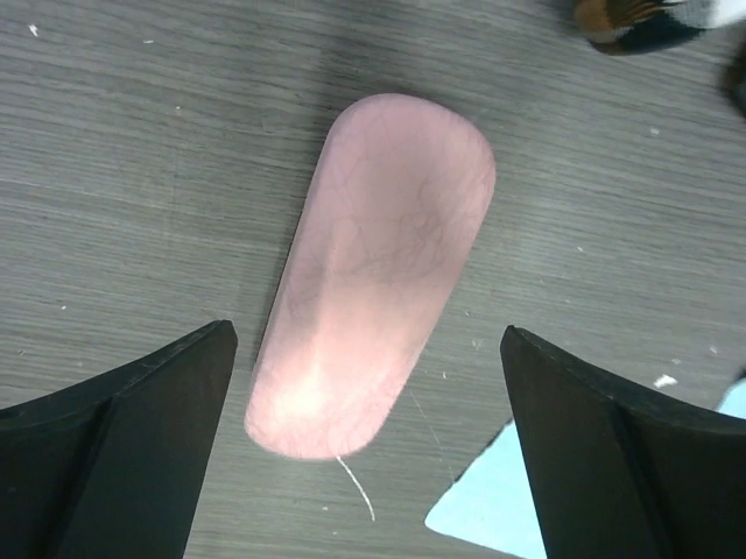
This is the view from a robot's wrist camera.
Estimate the left/right move needed to align the gripper with the light-blue cloth at <487, 511>. [inches]
Answer:
right: 2.8
how far forward along the gripper's axis is the small white fleck at <664, 381> relative to the finger tips
[inches]
Answer:
1.1
hmm, the small white fleck at <664, 381>... left of my hand or right?
Answer:
right
How far is the light-blue cloth at <487, 511> from where the picture was taken, in inches?
Answer:
10.7
